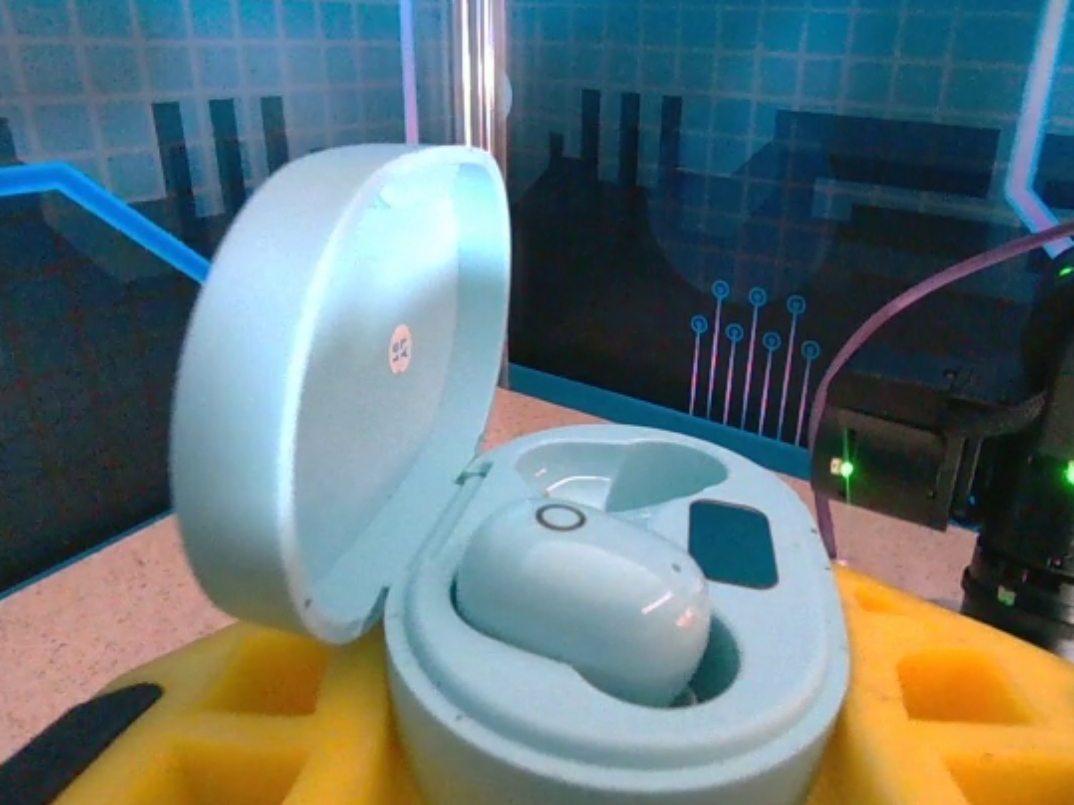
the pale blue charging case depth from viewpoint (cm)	5.4
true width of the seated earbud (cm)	1.2
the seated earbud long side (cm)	2.0
